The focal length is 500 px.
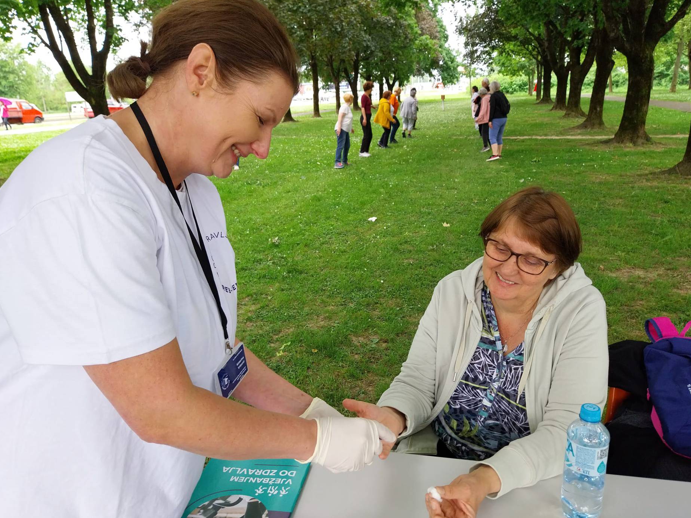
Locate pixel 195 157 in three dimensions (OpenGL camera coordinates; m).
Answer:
(-0.36, 0.24, -1.21)

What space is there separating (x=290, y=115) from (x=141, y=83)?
2660cm

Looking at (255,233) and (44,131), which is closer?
(255,233)

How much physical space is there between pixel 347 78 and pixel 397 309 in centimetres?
3131

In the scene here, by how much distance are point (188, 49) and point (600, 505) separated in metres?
1.45

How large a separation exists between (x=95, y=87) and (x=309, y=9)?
475 inches

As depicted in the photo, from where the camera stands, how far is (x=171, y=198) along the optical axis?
1167mm

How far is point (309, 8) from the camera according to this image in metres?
20.1

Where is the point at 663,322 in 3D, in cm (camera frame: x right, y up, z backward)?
(126, -25, -199)

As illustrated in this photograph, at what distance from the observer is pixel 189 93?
3.67 ft

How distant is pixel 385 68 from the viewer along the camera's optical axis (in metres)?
35.1

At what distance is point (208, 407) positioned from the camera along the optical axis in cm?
98

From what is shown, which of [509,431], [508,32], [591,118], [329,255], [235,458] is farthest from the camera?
[508,32]

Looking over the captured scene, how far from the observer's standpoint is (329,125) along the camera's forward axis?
22.4m

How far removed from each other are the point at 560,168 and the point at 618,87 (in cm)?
6126

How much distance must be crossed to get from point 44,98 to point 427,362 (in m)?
72.3

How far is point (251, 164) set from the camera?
12.2m

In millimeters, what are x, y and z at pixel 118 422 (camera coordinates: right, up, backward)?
(-475, -342, -1055)

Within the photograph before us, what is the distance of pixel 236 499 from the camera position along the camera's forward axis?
1.32 metres

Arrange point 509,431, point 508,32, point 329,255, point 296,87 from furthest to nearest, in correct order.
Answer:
point 508,32 > point 329,255 > point 509,431 > point 296,87

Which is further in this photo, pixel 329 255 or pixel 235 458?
pixel 329 255

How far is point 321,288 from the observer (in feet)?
16.6
